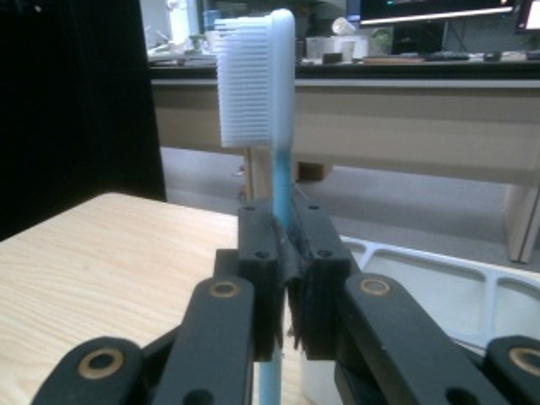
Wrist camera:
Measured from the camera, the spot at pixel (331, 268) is 7.7 cm away.
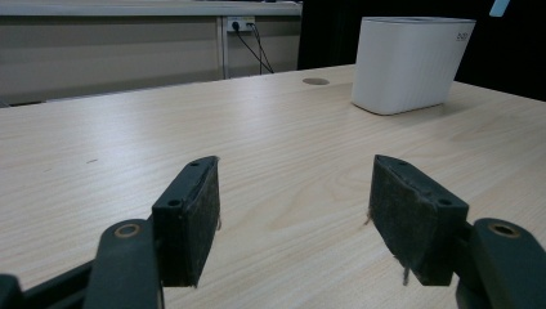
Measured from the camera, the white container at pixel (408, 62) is 33.5 cm away.
